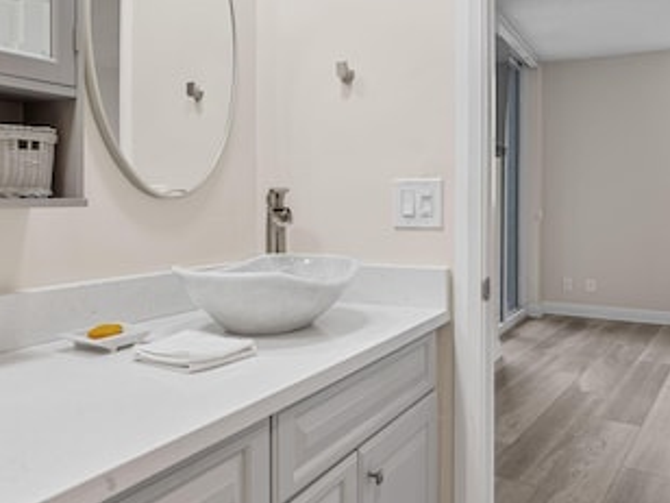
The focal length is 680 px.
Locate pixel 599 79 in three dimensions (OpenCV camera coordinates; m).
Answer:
(2.33, -1.55, 6.25)

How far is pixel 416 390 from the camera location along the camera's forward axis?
1607 millimetres

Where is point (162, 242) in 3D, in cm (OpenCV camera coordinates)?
(-44, -2, 167)

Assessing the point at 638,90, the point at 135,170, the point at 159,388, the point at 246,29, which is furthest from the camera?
the point at 638,90

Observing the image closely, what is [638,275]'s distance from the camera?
6.29m

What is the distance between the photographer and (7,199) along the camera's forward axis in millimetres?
1078

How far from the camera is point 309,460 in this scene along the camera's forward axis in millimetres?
1157

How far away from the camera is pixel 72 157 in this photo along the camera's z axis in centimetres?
121

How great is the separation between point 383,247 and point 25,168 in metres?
0.99

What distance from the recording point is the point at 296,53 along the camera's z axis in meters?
1.94

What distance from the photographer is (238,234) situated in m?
1.96

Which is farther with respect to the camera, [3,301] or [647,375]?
[647,375]

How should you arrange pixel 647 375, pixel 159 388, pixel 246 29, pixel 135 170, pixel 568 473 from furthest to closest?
pixel 647 375 → pixel 568 473 → pixel 246 29 → pixel 135 170 → pixel 159 388

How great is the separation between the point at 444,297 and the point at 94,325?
0.85 meters

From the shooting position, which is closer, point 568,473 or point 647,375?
point 568,473

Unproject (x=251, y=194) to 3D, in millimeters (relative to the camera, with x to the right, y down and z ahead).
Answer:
(-256, -173, 2006)

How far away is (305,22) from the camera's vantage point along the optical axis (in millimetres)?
1919

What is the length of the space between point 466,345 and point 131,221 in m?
0.88

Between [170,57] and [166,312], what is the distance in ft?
2.11

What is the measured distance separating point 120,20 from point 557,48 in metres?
5.11

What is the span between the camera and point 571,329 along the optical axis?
594cm

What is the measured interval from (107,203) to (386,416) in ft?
2.52

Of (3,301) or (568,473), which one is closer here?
(3,301)
